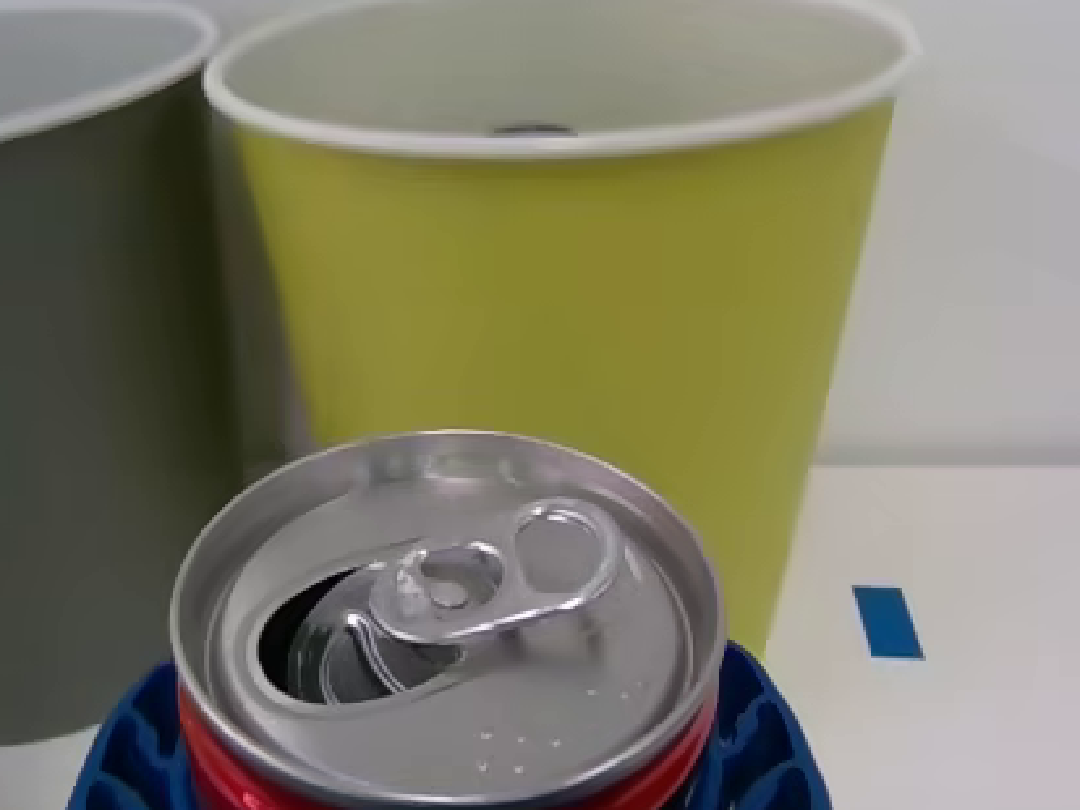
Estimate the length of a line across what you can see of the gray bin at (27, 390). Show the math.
Real size ~ 27.4 cm
Edges: (31, 11), (31, 738)
Size in the image = 738 - 11 = 727 px
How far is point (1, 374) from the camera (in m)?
0.30
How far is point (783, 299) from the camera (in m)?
0.26
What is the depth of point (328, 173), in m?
0.25
